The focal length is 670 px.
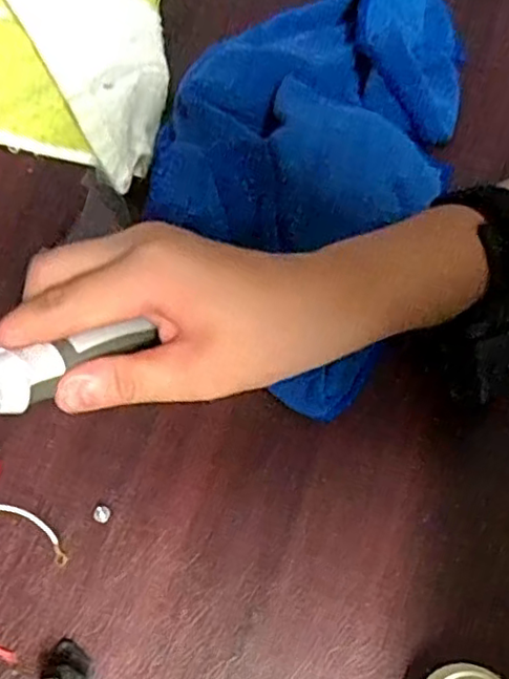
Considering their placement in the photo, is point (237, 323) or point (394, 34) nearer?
point (237, 323)

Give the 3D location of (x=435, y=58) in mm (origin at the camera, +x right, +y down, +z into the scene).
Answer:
(116, -176, 475)

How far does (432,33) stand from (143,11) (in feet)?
0.630

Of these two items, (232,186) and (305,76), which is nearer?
(232,186)

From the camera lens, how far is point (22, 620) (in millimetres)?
305

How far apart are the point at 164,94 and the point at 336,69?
0.109 metres

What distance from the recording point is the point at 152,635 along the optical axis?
303 mm

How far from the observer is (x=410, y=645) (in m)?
0.307

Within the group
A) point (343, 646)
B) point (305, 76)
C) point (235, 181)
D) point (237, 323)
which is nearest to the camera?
point (237, 323)

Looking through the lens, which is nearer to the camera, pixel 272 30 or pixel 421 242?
pixel 421 242

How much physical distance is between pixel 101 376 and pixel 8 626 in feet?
0.488

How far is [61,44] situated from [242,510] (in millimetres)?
336

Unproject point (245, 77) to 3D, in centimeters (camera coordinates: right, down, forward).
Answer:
(-0.6, -15.2, 43.4)

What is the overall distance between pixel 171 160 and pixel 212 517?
0.205m

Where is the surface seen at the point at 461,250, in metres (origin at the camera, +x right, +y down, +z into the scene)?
(0.089, -0.036, 0.302)

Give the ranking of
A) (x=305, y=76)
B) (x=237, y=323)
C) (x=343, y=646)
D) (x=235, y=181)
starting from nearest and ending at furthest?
(x=237, y=323), (x=343, y=646), (x=235, y=181), (x=305, y=76)

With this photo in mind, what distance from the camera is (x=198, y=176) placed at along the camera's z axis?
0.400m

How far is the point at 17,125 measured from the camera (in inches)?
18.04

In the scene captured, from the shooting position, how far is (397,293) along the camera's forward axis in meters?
0.288

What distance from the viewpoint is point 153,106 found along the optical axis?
0.442 meters

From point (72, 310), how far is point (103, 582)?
0.148m

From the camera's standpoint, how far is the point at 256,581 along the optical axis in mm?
320

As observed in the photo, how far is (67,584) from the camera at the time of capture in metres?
0.315
